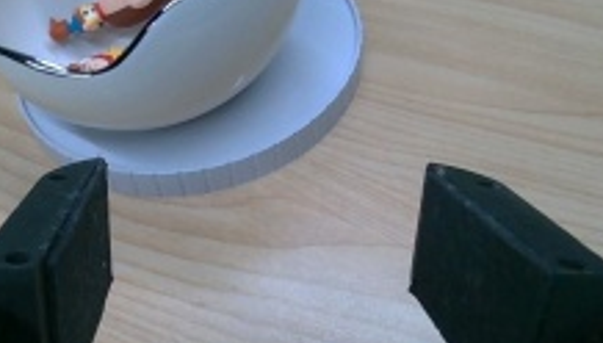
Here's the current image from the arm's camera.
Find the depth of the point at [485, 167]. 25.2 cm
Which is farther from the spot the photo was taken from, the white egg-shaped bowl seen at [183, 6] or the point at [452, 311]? the white egg-shaped bowl seen at [183, 6]
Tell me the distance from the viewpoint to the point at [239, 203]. 24.4 cm
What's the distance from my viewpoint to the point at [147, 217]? 24.1 cm
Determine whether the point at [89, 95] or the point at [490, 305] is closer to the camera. the point at [490, 305]
